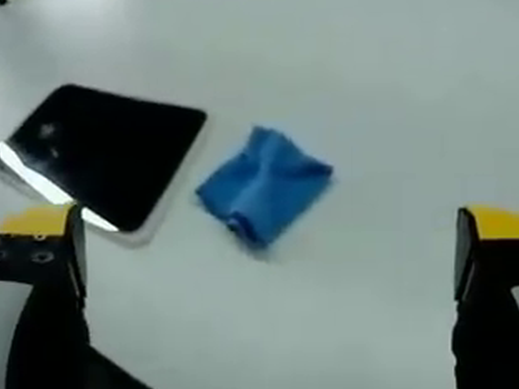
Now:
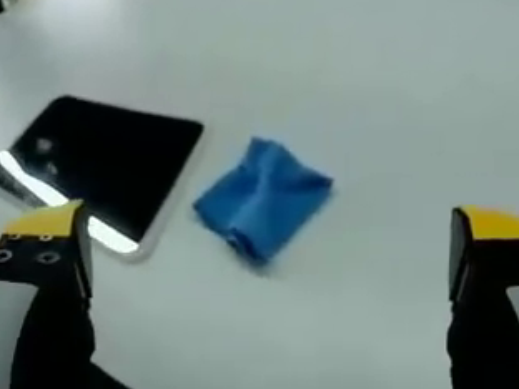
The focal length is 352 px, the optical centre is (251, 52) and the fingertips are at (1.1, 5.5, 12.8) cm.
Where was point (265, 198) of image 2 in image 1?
[266, 184]
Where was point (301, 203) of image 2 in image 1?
[302, 190]
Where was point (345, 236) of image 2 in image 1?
[344, 224]
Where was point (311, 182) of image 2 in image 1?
[312, 169]
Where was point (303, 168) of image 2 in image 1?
[304, 156]
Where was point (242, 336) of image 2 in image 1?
[241, 320]
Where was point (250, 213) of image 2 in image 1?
[251, 197]
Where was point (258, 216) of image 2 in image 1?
[259, 201]
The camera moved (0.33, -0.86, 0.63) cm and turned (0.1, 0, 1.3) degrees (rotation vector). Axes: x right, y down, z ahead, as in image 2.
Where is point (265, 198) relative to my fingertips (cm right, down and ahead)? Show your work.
Same point in image 1: (266, 184)
Lens distortion: too large to triangulate
Depth by eye ≈ 24.9 cm
Right of the camera ≈ 1.0 cm
Down from the camera ≈ 11.0 cm
From the fingertips = (right, down, depth) − fingertips = (1.0, 11.0, 24.9) − (1.1, 5.5, 12.8) = (-0.1, 5.5, 12.1) cm
Would closing now pinch that exact spot? no
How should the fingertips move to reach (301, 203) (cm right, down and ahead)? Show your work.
Same point in image 1: (302, 190)
Lens distortion: too large to triangulate
Depth by eye ≈ 25.7 cm
Right of the camera ≈ 4.0 cm
Down from the camera ≈ 11.9 cm
From the fingertips = (right, down, depth) − fingertips = (4.0, 11.9, 25.7) − (1.1, 5.5, 12.8) = (2.9, 6.4, 12.9) cm
Would closing now pinch that exact spot? no
